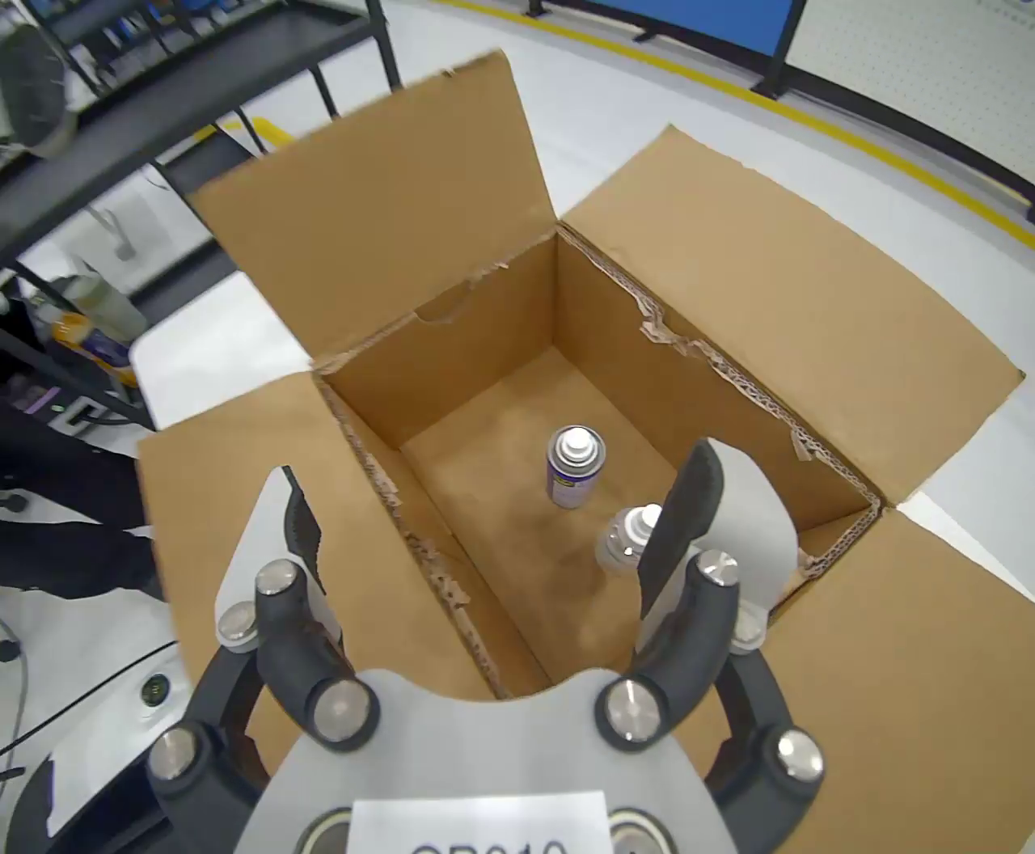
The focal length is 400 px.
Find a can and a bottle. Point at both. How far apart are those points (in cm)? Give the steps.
Can: pixel (575, 467), depth ≈ 29.5 cm
Bottle: pixel (626, 539), depth ≈ 27.3 cm
Difference in the image plane ≈ 5.7 cm
Depth difference = 29.5 − 27.3 = 2.2 cm
Total distance = √(difference in the image plane² + depth difference²) = √(5.7² + 2.2²) = 6.1 cm
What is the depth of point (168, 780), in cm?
6.4
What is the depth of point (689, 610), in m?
0.072
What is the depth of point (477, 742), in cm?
5.9
